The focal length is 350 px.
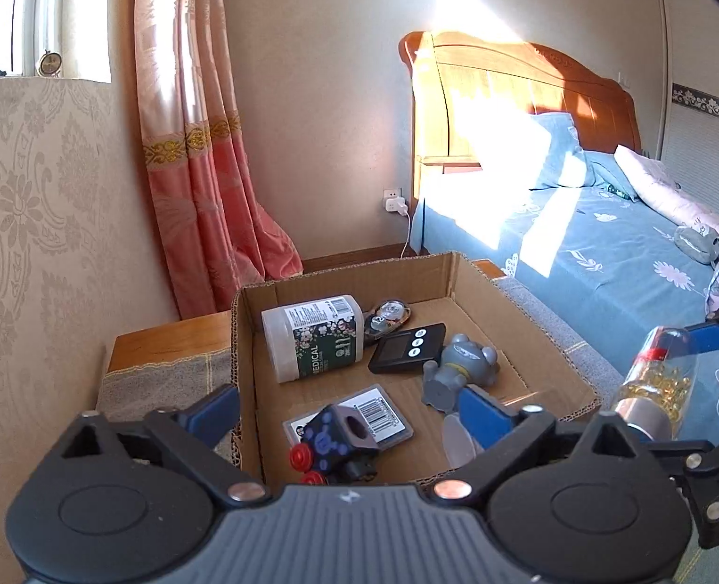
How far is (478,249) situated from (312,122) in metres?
0.783

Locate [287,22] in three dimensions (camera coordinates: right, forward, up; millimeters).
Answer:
(-255, 992, 1000)

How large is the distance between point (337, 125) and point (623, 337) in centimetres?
120.9

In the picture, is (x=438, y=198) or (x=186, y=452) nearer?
(x=186, y=452)

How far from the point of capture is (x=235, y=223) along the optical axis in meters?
0.965

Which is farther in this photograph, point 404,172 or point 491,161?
point 404,172

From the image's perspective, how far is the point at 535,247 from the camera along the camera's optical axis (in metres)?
0.827

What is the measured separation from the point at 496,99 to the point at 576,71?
27.91 inches

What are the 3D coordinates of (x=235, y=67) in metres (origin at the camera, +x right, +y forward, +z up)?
(-0.438, 1.021, 0.817)

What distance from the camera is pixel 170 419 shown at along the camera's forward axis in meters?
0.083

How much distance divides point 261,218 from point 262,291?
35.03 inches

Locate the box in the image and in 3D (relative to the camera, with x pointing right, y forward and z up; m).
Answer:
(471, 276), at (0.124, 0.374, 0.017)

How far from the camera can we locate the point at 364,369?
325 millimetres

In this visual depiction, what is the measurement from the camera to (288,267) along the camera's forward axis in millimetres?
1236

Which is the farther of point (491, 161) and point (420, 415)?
point (491, 161)

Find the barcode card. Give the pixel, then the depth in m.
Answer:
(381, 413), 0.263 m

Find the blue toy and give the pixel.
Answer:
(337,439)

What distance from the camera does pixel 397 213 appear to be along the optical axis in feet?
5.151

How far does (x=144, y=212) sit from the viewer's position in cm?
65.8

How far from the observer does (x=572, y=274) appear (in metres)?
0.714
